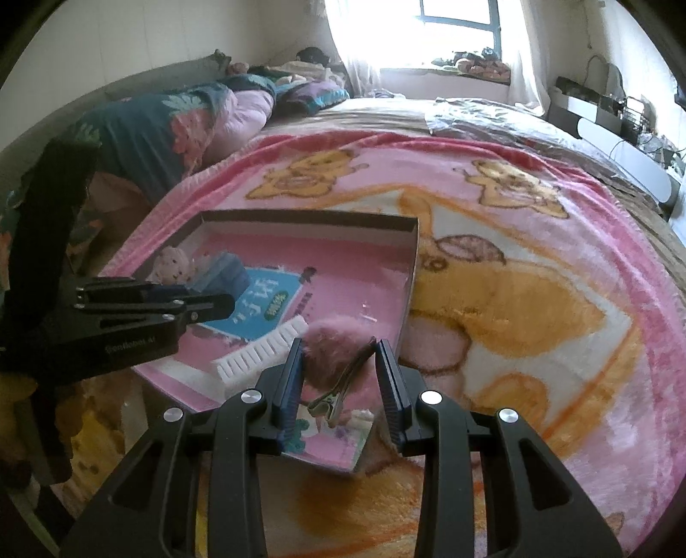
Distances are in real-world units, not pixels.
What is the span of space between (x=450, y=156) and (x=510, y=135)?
1.029 feet

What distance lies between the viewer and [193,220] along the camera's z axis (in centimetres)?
32.6

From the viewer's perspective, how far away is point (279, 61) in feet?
6.032

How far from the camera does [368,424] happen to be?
14.8 centimetres

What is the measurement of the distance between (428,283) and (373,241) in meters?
0.074

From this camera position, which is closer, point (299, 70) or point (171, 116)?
point (171, 116)

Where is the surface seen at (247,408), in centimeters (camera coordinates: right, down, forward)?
(-2.8, 3.8, 6.9)

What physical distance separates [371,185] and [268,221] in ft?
0.571

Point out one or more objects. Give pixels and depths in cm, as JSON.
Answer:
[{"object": "soft pompom clip", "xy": [339, 356], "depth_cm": 10.9}]

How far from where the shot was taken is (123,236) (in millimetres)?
467

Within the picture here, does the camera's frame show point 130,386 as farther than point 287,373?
Yes

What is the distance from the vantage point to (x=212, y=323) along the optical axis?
0.740ft

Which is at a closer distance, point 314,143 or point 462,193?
point 462,193

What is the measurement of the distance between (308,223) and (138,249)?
0.343m

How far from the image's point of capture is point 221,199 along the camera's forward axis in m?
0.437

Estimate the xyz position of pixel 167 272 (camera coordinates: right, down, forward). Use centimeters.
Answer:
(-18.8, -1.0, 24.2)

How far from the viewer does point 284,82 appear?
138.8 cm

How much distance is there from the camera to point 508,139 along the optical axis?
0.521m
